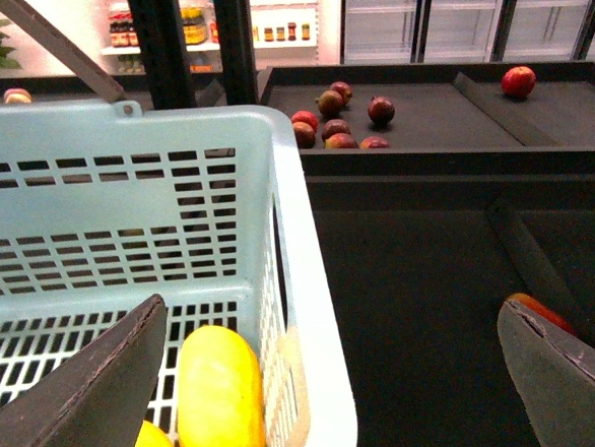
(1) At what distance from the camera does the mango @ (x=220, y=393) appear (inches)? Number only.
Solution: 10.3
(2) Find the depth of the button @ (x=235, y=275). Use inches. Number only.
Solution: Not in this picture.
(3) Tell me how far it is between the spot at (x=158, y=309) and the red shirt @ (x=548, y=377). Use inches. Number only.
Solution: Red shirt not visible.
